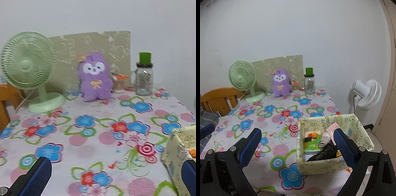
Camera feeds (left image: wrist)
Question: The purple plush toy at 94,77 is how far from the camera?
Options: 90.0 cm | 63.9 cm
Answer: 63.9 cm

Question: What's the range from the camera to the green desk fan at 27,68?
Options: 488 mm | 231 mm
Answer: 488 mm

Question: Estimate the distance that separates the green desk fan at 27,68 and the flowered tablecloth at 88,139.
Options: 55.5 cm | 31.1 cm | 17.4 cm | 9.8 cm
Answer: 31.1 cm

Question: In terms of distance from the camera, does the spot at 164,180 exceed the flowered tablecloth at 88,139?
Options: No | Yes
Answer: No

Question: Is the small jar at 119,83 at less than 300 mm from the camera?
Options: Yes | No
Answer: No

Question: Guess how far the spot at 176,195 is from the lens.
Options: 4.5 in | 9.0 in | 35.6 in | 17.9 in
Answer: 9.0 in

